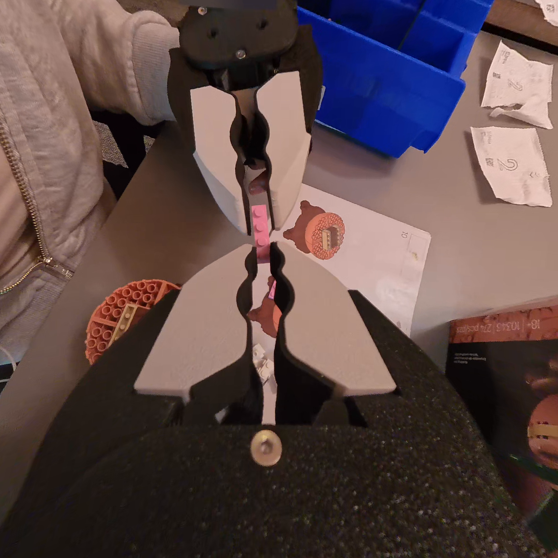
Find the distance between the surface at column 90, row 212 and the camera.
About 24.6 centimetres.
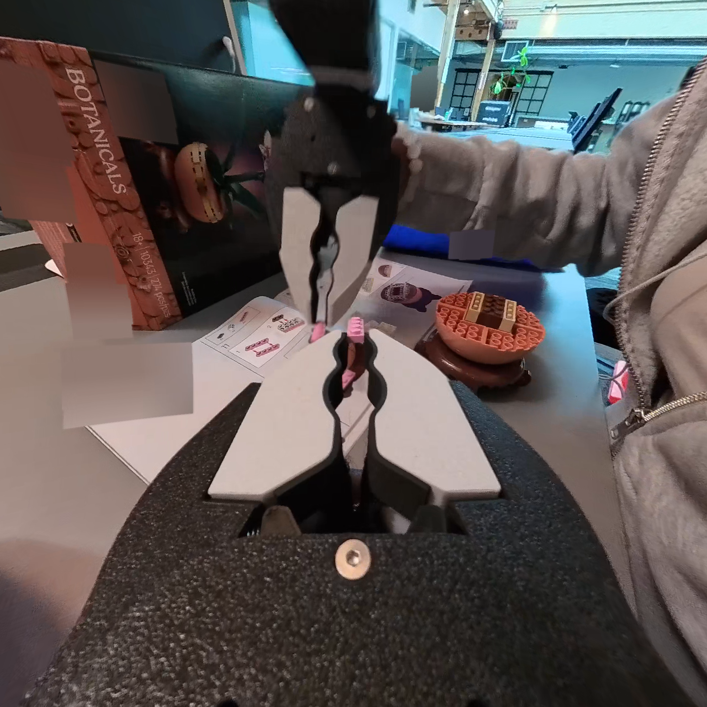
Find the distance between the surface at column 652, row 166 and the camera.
About 20.1 centimetres.
